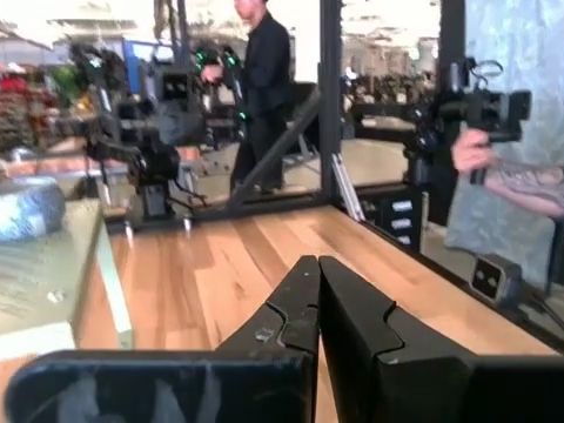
Depth of the surface at <290, 243> from the viewer?
Answer: 64.8 cm
Distance of the surface at <454, 22> from the lens?
Answer: 229.4 cm
Let me know the depth of the surface at <373, 56>.
Answer: 425.6 cm
For the surface at <537, 316> and the surface at <140, 201>, whose distance to the camera is larger?
Answer: the surface at <140, 201>
How much distance separates the camera from the surface at <341, 280>?
Answer: 8.7 cm
Find the distance between the surface at <8, 22> and the camera.
Answer: 401.3 cm
What's the spatial distance between the surface at <341, 280> and the surface at <373, 56>?
Answer: 462.9 cm
